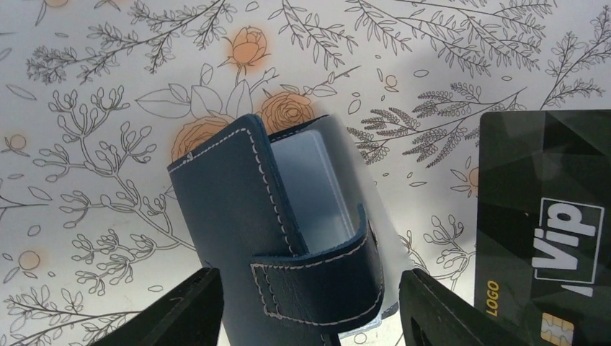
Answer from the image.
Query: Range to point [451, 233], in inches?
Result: 6.3 in.
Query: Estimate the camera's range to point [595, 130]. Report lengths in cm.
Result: Roughly 8.6 cm.
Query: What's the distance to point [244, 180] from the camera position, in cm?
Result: Approximately 9.2 cm.
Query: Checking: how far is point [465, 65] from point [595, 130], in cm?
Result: The distance is about 8.7 cm.
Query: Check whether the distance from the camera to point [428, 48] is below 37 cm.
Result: Yes.
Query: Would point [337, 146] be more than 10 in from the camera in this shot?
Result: No.
